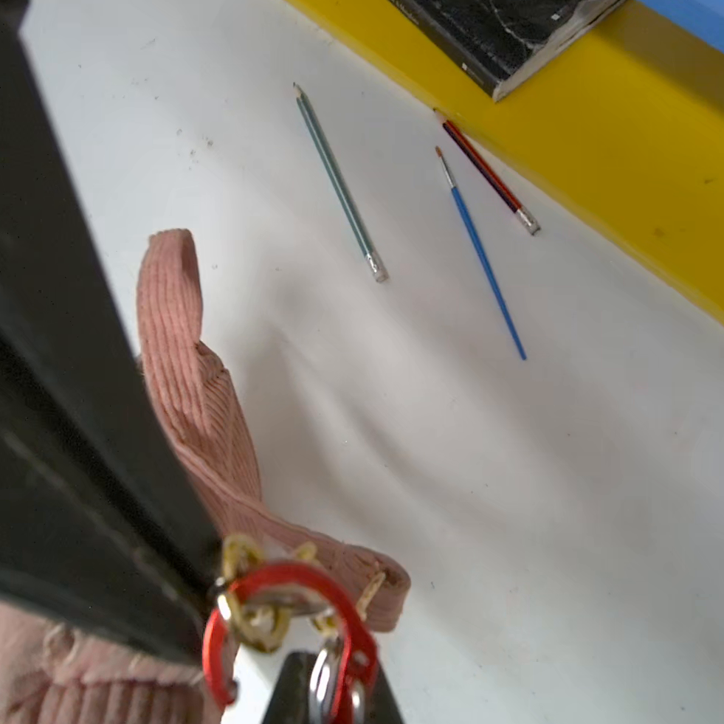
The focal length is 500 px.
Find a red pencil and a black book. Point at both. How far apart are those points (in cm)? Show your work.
Red pencil: at (452, 130), depth: about 36.7 cm
Black book: at (502, 9), depth: about 35.9 cm
Gap in the image plane: about 8.4 cm
Depth gap = 36.7 - 35.9 = 0.8 cm
Distance = sqrt(gap in the image plane^2 + depth gap^2) = sqrt(8.4^2 + 0.8^2) = 8.4 cm
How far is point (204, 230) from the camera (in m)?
0.365
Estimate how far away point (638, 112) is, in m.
0.355
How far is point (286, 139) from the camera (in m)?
0.379
